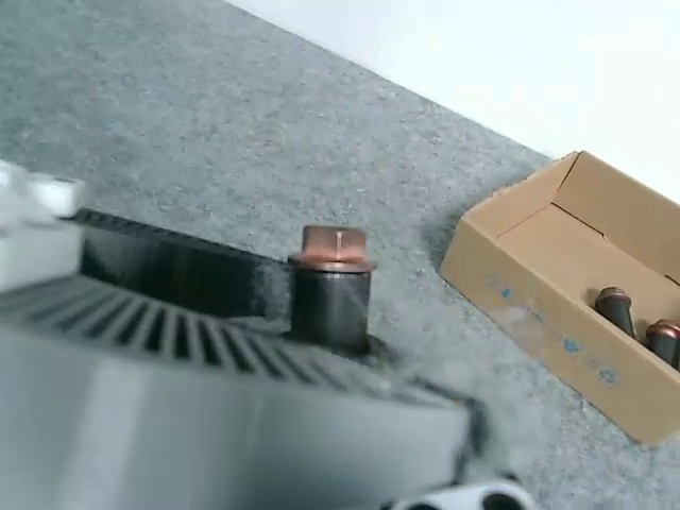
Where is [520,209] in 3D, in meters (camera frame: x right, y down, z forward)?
(0.122, -0.033, 0.350)

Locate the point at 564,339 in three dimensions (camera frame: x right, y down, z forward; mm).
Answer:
(115, 46, 261)

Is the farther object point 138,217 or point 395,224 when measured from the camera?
point 395,224

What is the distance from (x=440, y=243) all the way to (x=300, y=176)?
0.388ft

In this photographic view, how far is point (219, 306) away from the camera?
125 millimetres

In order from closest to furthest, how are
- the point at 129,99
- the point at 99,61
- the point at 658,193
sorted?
1. the point at 658,193
2. the point at 129,99
3. the point at 99,61

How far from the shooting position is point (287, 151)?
39.0 cm

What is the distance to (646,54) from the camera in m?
0.380

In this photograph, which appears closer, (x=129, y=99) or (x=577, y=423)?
(x=577, y=423)

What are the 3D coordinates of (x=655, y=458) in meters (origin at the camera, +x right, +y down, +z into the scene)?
(0.156, 0.105, 0.247)

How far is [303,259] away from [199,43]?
47.4 cm

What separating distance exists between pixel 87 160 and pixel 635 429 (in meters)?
0.381

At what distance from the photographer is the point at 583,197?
376 mm

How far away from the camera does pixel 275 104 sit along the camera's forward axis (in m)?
0.441

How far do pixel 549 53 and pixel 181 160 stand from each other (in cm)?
32.4

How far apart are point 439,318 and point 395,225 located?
8.4 centimetres

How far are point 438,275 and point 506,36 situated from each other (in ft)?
0.836

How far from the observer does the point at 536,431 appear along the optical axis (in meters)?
0.246

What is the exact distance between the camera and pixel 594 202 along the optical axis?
37.1 cm

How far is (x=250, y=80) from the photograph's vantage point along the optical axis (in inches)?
18.32

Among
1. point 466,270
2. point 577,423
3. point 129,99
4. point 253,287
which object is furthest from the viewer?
point 129,99

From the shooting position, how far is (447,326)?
0.287m
